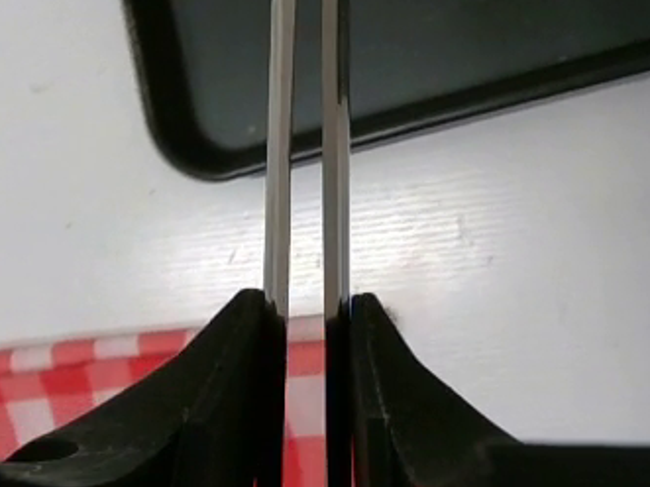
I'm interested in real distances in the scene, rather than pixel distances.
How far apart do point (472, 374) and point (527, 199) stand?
0.262ft

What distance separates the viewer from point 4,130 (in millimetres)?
435

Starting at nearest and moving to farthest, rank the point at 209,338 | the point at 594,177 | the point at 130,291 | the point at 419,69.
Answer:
the point at 209,338
the point at 594,177
the point at 419,69
the point at 130,291

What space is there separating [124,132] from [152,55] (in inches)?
1.89

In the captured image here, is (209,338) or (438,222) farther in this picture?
(438,222)

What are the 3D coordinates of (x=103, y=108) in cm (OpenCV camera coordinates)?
(-11.8, -7.1, 40.8)

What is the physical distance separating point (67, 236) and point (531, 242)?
0.810 feet

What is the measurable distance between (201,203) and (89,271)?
80 mm

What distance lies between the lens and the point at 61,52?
416 millimetres

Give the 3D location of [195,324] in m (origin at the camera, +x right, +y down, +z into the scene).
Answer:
(-0.065, 0.041, 0.392)

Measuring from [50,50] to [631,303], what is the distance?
1.059 ft

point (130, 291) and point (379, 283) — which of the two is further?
point (130, 291)

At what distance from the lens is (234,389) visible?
0.097 metres

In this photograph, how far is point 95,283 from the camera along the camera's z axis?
0.417m

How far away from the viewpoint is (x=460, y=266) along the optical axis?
33.8cm

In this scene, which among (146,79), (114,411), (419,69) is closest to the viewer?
(114,411)

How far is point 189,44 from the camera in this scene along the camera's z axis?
38.0cm

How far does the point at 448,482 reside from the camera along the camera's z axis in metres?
0.033

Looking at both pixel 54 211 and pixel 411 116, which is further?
pixel 54 211

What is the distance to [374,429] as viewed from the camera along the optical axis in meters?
0.083

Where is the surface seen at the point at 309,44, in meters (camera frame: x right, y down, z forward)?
(-0.007, -0.092, 0.354)

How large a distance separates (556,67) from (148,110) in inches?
7.52

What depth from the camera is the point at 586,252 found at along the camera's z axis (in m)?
0.317
